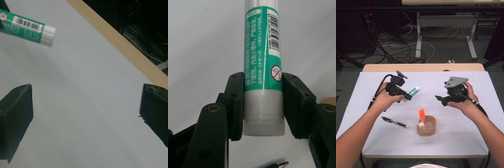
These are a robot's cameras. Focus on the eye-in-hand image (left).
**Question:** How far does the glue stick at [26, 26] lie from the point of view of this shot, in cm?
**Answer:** 16.6 cm

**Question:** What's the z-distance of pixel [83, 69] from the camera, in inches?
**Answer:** 12.4 in

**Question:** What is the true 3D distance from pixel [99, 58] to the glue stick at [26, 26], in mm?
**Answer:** 208 mm

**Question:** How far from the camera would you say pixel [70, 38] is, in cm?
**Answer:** 36.1 cm

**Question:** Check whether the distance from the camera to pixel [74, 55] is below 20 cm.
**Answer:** no

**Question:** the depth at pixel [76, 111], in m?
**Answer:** 0.252 m

